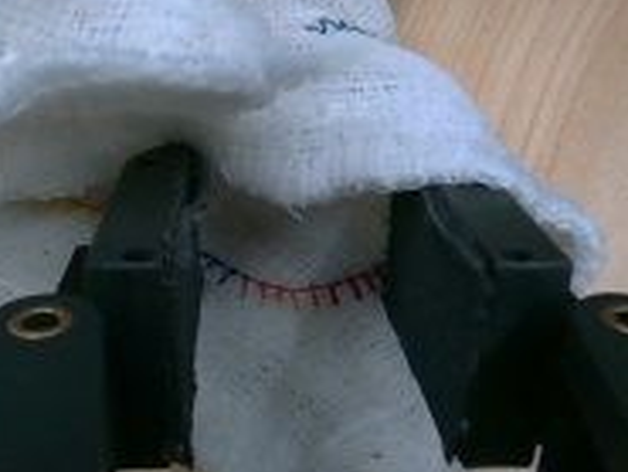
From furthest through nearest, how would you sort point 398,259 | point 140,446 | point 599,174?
point 599,174
point 398,259
point 140,446

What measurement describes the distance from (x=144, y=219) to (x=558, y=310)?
0.04 m

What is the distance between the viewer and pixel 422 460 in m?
0.10

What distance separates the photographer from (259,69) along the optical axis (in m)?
0.09

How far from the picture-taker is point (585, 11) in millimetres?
138

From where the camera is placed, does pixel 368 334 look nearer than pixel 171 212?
No

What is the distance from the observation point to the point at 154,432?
0.07 meters

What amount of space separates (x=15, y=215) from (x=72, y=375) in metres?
0.04

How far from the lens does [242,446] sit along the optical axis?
0.315ft

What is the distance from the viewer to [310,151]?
0.09 m

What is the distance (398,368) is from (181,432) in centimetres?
3.4

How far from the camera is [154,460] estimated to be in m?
0.07

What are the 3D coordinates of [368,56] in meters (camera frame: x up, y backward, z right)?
(0.023, -0.097, 0.007)

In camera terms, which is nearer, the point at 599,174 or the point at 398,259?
the point at 398,259

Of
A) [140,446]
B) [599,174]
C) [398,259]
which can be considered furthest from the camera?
[599,174]

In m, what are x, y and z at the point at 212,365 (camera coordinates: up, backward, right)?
(-0.017, -0.096, -0.014)

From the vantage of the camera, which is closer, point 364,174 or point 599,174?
point 364,174

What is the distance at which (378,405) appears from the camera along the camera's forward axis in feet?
0.32

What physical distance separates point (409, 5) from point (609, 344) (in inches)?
3.30

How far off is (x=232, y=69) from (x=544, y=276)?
41 mm

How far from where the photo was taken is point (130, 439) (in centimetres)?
7.4

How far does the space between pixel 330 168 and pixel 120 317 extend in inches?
1.27

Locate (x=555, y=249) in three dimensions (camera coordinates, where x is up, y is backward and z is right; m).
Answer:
(-0.001, -0.076, 0.024)
